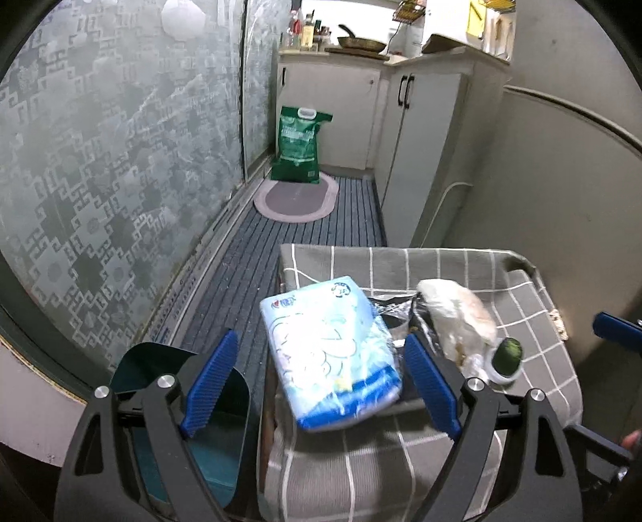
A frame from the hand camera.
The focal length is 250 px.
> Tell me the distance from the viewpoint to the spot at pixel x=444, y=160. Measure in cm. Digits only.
44.9
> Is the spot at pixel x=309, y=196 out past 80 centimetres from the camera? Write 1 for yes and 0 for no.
1
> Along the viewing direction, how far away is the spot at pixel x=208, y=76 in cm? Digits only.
48.8
